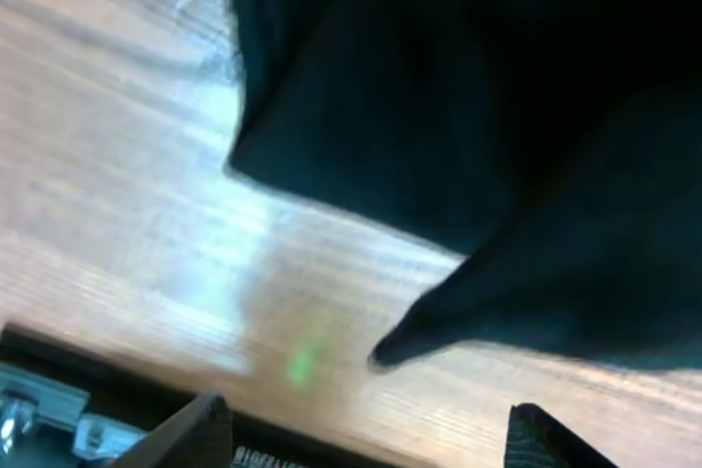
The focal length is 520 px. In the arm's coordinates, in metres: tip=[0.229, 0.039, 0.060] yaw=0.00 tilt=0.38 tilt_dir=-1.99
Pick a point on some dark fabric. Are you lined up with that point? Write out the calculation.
Dark fabric: pixel (589, 113)
Going straight down, the gripper lands at: (409, 191)
Error right in the image ≈ 0.039 m
Error up in the image ≈ 0.028 m
Image right, in the arm's axes = (cos(yaw), sin(yaw)) = (cos(0.00), sin(0.00)) = (1.000, 0.000)
Image up, in the arm's axes = (-sin(yaw), cos(yaw)) = (0.000, 1.000)
Move = error right · image right + error up · image up = 0.039 · (1.000, 0.000) + 0.028 · (0.000, 1.000) = (0.039, 0.028) m
Goal = tip + move = (0.229, 0.039) + (0.039, 0.028) = (0.268, 0.067) m
Length of the move = √(0.039² + 0.028²) = 0.048 m
Lined up (within 0.02 m)? 0.048 ≥ 0.02, so no
